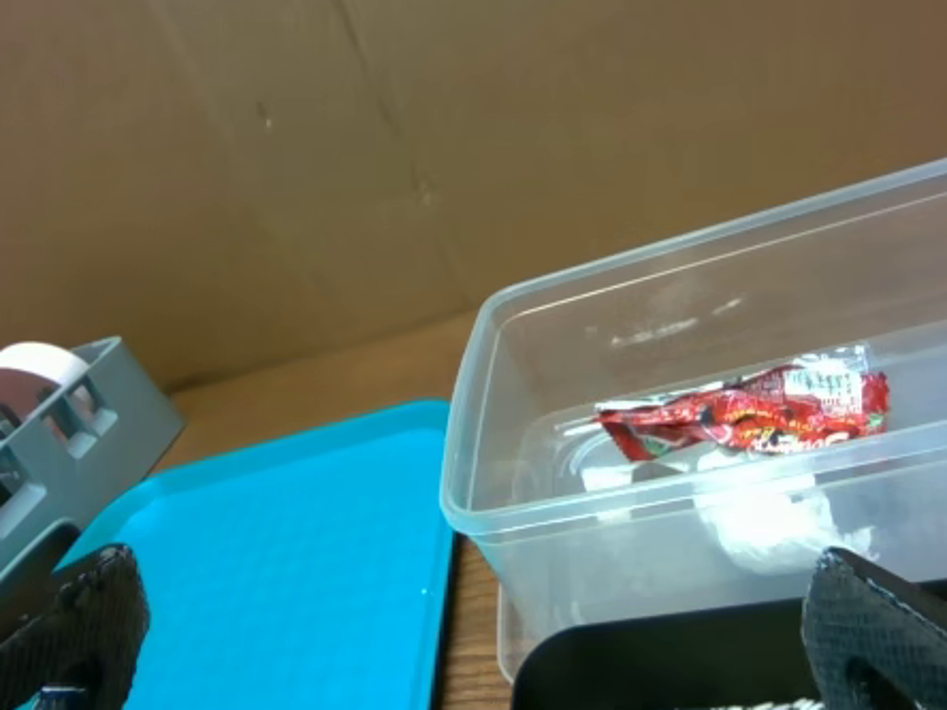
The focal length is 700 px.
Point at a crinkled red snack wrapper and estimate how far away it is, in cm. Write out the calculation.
Position in the image: (811, 404)
Opposite edges: (620, 446), (885, 384)
Apparent size = sqrt((885 - 620)**2 + (446 - 384)**2) = 272 px
True size ~ 12.5 cm
Depth = focal length * true size / apparent size = 700 * 12.5 / 272 = 32.2 cm
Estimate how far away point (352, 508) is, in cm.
44.0
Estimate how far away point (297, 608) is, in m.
0.377
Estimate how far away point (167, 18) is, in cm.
56.1
